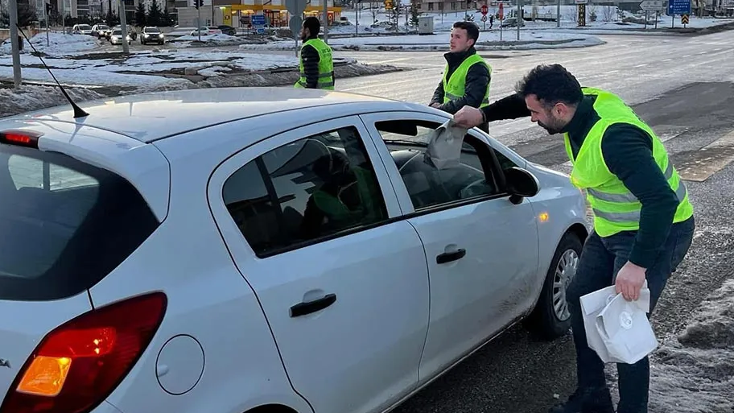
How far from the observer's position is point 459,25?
7074 mm

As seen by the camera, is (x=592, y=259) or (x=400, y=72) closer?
(x=592, y=259)

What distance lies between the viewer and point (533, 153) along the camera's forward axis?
429 inches

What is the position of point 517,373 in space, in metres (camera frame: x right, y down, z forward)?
(0.79, 0.87, 4.44)

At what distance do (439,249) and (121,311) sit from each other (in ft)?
5.15

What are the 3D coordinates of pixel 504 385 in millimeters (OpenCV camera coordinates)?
(696, 907, 4304)

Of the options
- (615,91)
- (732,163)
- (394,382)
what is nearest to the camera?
(394,382)

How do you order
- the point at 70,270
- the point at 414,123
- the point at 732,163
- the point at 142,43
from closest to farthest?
the point at 70,270
the point at 414,123
the point at 732,163
the point at 142,43

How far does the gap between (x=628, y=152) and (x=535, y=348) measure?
72.9 inches

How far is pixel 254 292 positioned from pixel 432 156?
1513 millimetres

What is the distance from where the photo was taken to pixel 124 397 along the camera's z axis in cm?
234

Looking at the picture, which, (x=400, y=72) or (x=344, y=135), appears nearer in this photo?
(x=344, y=135)

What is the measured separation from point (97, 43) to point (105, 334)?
62.8 metres

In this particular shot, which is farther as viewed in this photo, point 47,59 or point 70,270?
point 47,59

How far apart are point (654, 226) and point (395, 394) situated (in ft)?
3.96

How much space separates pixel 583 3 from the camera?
77858 mm

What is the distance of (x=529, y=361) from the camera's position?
4.57m

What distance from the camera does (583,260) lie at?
3.80m

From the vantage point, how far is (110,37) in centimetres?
6605

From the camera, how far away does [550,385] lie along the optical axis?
14.1 feet

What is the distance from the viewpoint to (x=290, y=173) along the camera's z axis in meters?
3.07

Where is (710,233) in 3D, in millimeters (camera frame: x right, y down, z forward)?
(2904, 222, 7188)

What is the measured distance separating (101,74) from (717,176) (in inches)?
812
